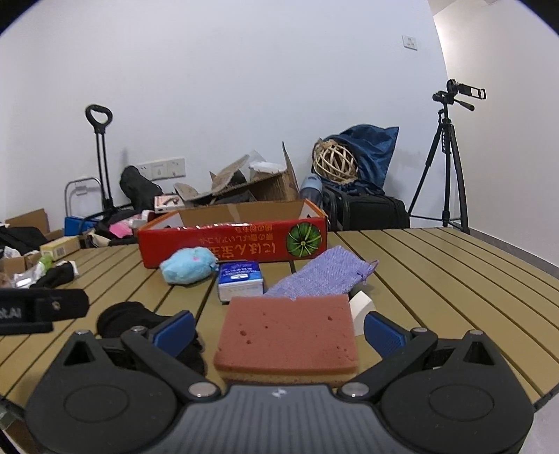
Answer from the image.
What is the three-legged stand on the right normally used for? Holding a camera steady
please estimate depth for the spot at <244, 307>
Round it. ~0.21 metres
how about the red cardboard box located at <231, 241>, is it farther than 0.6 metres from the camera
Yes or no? no
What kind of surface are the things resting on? A wooden-slatted tabletop
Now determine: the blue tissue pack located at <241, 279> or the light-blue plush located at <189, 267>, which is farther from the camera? the light-blue plush
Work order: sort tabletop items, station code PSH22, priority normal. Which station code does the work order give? PSH22
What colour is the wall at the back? The wall at the back is white.
